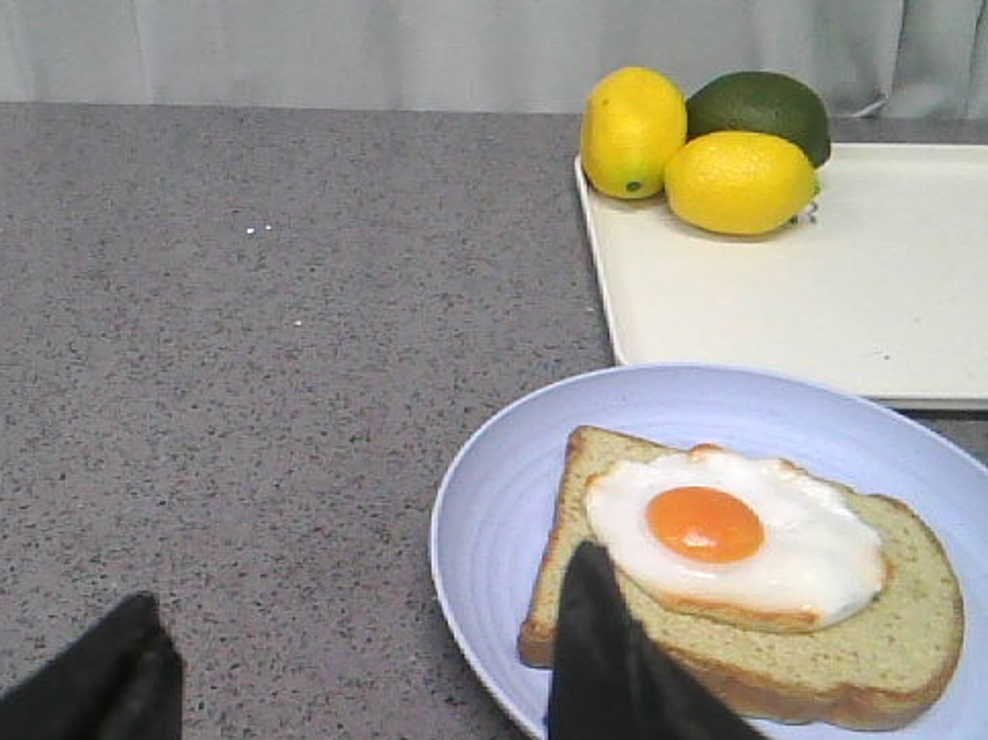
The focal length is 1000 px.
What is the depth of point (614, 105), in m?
0.58
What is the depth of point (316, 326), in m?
0.52
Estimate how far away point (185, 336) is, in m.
0.51
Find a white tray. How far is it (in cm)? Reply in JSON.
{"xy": [899, 297], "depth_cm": 53.5}
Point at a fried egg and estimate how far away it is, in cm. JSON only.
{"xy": [739, 540], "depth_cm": 34.8}
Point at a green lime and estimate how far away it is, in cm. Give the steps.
Position in the image: (776, 103)
Edges: (693, 96), (826, 126)
Span in pixels = √((826 - 693)² + (126 - 96)²) = 136 px
Actual span ≈ 7.6 cm
Depth = focal length × actual span / span in pixels = 1000 × 7.6 / 136 = 55.9 cm
